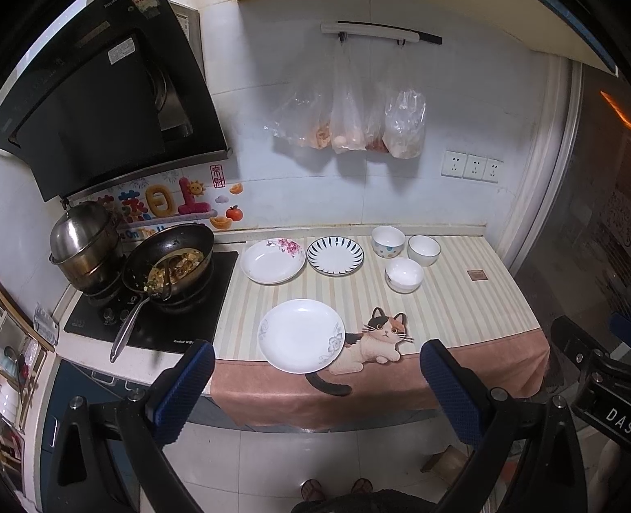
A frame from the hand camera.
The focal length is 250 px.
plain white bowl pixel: (403, 275)
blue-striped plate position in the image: (335, 255)
